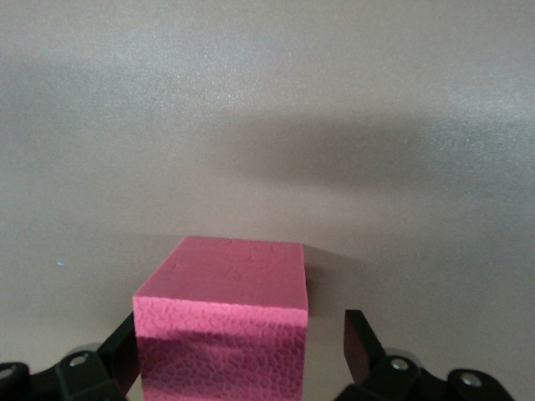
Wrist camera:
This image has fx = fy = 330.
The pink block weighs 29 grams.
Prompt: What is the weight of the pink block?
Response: The pink block weighs 29 grams.

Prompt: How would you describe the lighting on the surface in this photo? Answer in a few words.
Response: Dim, with soft shadows and glare

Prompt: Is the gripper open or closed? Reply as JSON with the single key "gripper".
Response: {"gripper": "open"}

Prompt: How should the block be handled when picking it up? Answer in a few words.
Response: Grip gently by opposite sides

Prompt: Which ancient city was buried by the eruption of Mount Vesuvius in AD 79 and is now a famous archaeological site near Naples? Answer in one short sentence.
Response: The city was Pompeii.

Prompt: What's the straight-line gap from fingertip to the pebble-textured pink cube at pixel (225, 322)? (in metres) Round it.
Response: About 0.06 m straight-line.

